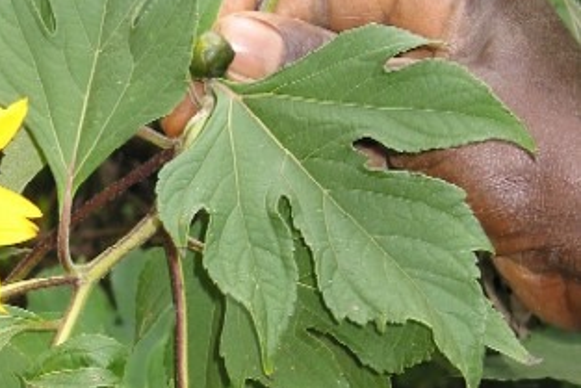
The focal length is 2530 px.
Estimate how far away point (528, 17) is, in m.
0.606
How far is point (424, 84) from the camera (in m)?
0.540
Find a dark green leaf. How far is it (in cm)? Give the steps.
Pixel: (338, 194)
Opposite edges: (201, 134), (476, 249)
Size in pixels = √((476 - 201)² + (249 - 134)²) = 298 px
Real size ≈ 6.4 cm
Depth = focal length × real size / size in pixels = 2530 × 6.4 / 298 = 54.3 cm
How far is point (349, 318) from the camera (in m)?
0.544
